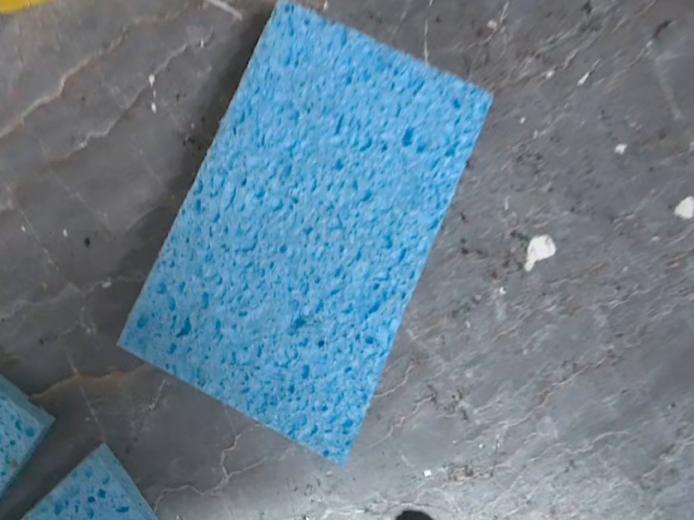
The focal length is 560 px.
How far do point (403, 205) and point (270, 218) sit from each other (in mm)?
42

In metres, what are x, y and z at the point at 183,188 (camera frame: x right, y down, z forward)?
(-0.057, -0.023, 0.186)

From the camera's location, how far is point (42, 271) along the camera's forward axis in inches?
6.66

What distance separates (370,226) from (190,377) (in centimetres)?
7.2

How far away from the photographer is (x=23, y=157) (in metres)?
0.170

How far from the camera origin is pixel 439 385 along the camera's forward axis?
20.2cm

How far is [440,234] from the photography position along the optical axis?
20.9 centimetres

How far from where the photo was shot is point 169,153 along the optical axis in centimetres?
18.6

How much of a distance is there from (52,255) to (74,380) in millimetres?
41

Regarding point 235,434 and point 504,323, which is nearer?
point 235,434

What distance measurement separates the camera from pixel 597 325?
21.8cm

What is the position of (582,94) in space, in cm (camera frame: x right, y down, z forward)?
(7.7, -5.5, 22.8)

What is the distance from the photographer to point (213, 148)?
0.577ft

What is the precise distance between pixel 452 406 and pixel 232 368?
7.5cm

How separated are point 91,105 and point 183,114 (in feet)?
0.109

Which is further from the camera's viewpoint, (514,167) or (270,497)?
(514,167)

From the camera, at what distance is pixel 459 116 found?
0.651 feet

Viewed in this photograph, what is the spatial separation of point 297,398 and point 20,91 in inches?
5.39

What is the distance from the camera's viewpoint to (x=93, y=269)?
174mm

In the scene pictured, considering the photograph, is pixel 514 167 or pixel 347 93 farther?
pixel 514 167

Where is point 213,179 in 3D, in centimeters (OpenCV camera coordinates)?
(-4.3, -2.4, 17.5)
